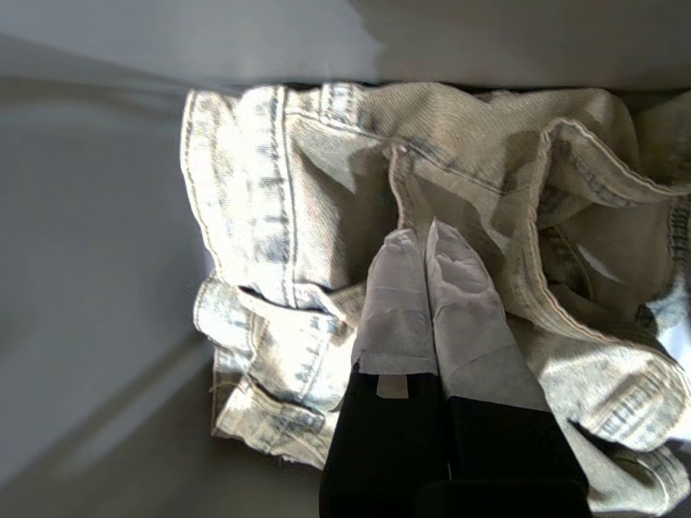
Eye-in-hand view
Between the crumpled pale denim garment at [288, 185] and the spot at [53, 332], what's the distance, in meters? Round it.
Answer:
Approx. 0.14 m.
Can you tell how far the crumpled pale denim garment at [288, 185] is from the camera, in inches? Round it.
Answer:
Approx. 8 in.
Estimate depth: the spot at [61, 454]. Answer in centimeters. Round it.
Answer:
Approx. 25 cm.
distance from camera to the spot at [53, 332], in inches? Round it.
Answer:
Approx. 10 in.
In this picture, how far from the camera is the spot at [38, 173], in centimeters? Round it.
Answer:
Approx. 23 cm.
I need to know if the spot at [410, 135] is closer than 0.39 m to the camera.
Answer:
Yes.
